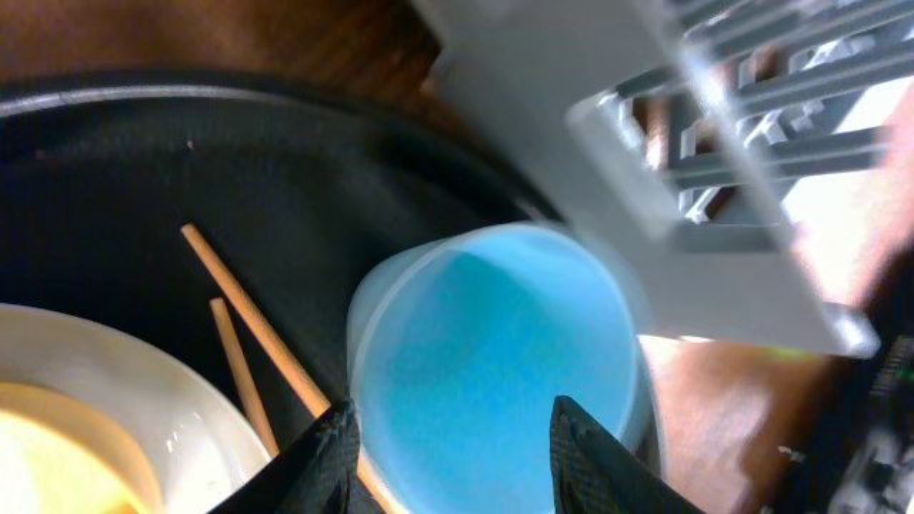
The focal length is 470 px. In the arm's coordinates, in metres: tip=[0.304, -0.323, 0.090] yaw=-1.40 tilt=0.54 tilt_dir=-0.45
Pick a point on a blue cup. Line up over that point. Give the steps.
Blue cup: at (464, 411)
Spot straight below the gripper: (374, 334)
Error right in the picture ≈ 0.021 m
Error up in the picture ≈ -0.017 m
Picture right, in the arm's axes = (cos(yaw), sin(yaw)) = (cos(-1.40), sin(-1.40)) = (0.170, -0.985)
Picture up, in the arm's axes = (-sin(yaw), cos(yaw)) = (0.985, 0.170)
Move = error right · picture right + error up · picture up = 0.021 · (0.170, -0.985) + (-0.017) · (0.985, 0.170) = (-0.013, -0.024) m
Goal = tip + move = (0.304, -0.323) + (-0.013, -0.024) = (0.291, -0.347) m
Length of the move = √((-0.013)² + (-0.024)²) = 0.027 m
Lined up before moving (within 0.02 m)? 0.027 ≥ 0.02, so no
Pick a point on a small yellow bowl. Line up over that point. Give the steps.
Small yellow bowl: at (74, 463)
Spot straight below the gripper: (374, 334)
Error right in the picture ≈ -0.100 m
Error up in the picture ≈ -0.037 m
Picture right, in the arm's axes = (cos(yaw), sin(yaw)) = (cos(-1.40), sin(-1.40)) = (0.170, -0.985)
Picture up, in the arm's axes = (-sin(yaw), cos(yaw)) = (0.985, 0.170)
Move = error right · picture right + error up · picture up = -0.100 · (0.170, -0.985) + (-0.037) · (0.985, 0.170) = (-0.053, 0.092) m
Goal = tip + move = (0.304, -0.323) + (-0.053, 0.092) = (0.251, -0.231) m
Length of the move = √((-0.053)² + 0.092²) = 0.106 m
Lined up before moving (within 0.02 m)? 0.106 ≥ 0.02, so no
